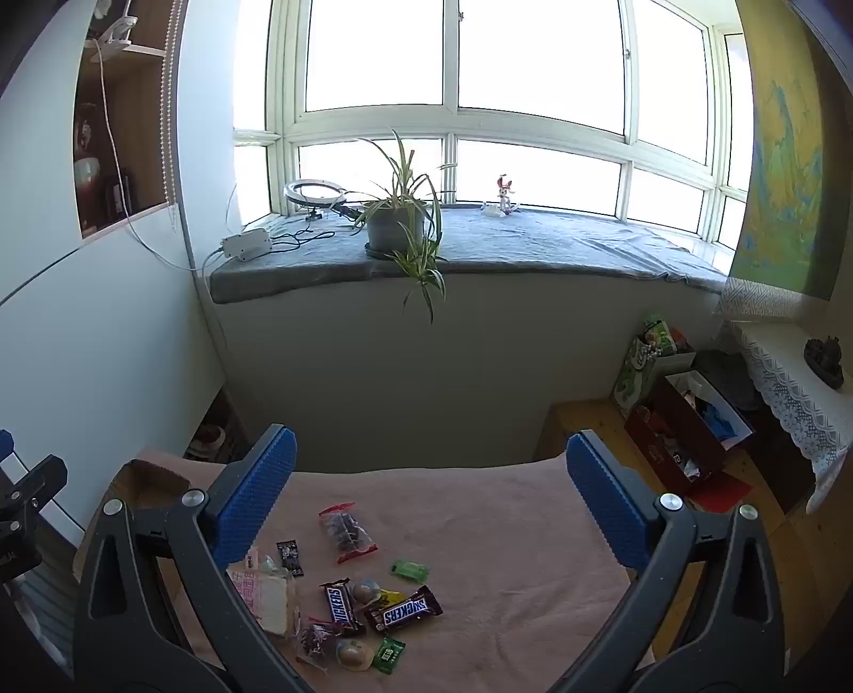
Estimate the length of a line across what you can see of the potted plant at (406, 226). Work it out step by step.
Actual size: about 16.5 cm
Opposite edges: (366, 229), (441, 225)
Size in pixels = sqrt((441 - 366)^2 + (229 - 225)^2) = 75 px
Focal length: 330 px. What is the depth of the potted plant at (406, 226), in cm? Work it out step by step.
Distance = focal length * actual size / size in pixels = 330 * 16.5 / 75 = 72.6 cm
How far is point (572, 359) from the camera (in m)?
0.86
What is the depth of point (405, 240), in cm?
70.4
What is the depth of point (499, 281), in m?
0.73
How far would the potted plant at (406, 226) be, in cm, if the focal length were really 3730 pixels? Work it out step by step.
Distance = focal length * actual size / size in pixels = 3730 * 16.5 / 75 = 820.6 cm
